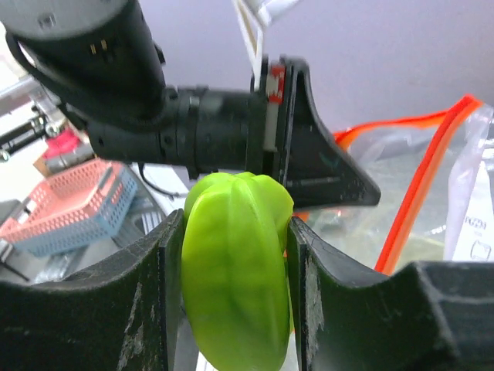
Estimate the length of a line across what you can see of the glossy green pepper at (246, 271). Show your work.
Real span ≈ 4.0 cm
Edge pixels: (181, 271), (286, 271)
Apparent span = 286 - 181 = 105 px
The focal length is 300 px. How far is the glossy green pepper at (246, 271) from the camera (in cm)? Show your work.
Depth = focal length · real span / apparent span = 300 · 4.0 / 105 = 11.4 cm
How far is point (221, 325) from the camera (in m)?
0.117
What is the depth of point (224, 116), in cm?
19.1
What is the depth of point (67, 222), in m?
0.715
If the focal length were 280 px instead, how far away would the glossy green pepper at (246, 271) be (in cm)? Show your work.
Depth = focal length · real span / apparent span = 280 · 4.0 / 105 = 10.7 cm
